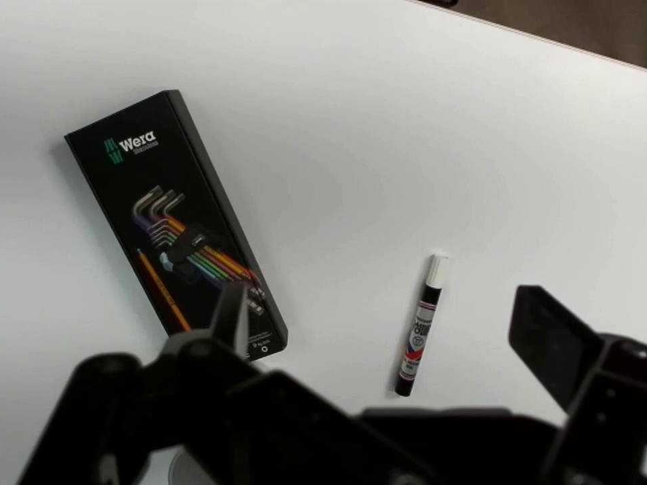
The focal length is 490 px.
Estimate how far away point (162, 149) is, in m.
0.40
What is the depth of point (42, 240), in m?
0.46
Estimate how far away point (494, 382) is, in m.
0.49
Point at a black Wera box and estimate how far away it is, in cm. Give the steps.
Pixel: (139, 150)
Edges: (130, 262), (234, 215)
Size in pixels = √((234 - 130)² + (262 - 215)²) = 114 px
Physical size ≈ 10.0 cm
Depth = focal length × physical size / size in pixels = 490 × 10.0 / 114 = 43.0 cm
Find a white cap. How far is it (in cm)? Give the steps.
Pixel: (438, 273)
Edges: (434, 288), (442, 256)
Size in pixels = √((442 - 434)² + (288 - 256)²) = 33 px
Physical size ≈ 2.9 cm
Depth = focal length × physical size / size in pixels = 490 × 2.9 / 33 = 43.1 cm
